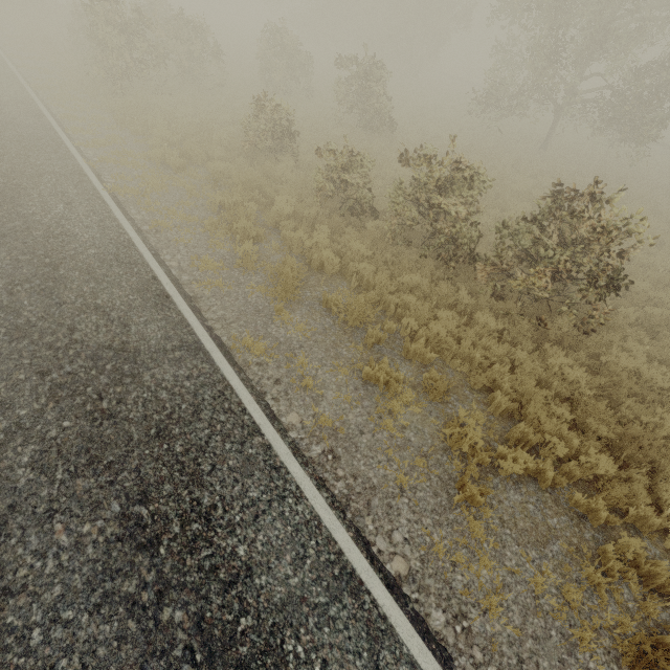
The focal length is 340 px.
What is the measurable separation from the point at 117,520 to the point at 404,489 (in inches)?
138

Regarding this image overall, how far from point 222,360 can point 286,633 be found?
3683mm

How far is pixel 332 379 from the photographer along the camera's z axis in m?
5.89

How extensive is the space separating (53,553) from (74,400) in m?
1.91

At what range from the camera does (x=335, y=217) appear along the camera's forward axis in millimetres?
9383

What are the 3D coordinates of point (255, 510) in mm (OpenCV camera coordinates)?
(-949, 2106, 4023)

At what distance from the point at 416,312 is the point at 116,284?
6.03m

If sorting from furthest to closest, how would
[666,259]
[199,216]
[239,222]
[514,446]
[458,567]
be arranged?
[666,259], [199,216], [239,222], [514,446], [458,567]

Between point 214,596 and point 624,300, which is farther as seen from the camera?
point 624,300

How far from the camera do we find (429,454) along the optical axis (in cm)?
515

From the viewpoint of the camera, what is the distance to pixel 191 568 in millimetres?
3496

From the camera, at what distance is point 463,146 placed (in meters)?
18.6

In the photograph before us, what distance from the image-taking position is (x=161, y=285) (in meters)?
6.67

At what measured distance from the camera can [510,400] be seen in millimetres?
6391

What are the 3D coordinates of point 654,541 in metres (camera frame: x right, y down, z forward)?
(4.63, 2.99, 4.85)

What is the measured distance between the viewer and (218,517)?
12.8 feet

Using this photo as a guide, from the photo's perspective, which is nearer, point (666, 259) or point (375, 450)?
point (375, 450)

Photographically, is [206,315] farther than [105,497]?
Yes

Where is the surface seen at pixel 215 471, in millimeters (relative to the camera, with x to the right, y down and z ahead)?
(-1522, 1735, 4254)

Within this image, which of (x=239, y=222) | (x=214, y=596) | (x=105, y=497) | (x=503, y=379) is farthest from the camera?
(x=239, y=222)

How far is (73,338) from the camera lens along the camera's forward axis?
5.31 meters

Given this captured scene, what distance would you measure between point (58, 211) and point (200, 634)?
354 inches
